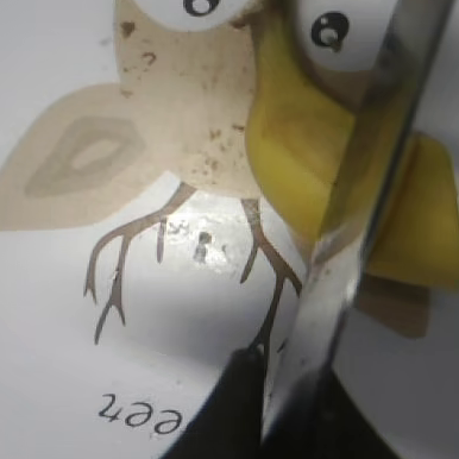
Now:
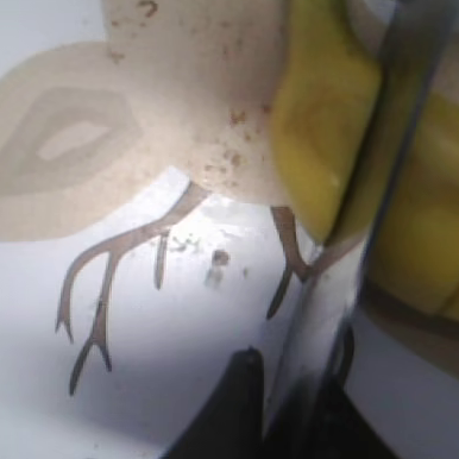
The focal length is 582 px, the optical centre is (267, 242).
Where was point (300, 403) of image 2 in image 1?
on the gripper
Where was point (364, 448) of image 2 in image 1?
on the gripper
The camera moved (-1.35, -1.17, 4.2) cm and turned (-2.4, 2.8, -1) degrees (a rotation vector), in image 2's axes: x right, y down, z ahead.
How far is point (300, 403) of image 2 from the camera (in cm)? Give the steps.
Same point in image 1: it moves with the camera, so can't triangulate
Depth by eye ≈ 9.7 cm
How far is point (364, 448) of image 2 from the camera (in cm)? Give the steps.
Same point in image 1: it moves with the camera, so can't triangulate
Depth by eye ≈ 8.2 cm
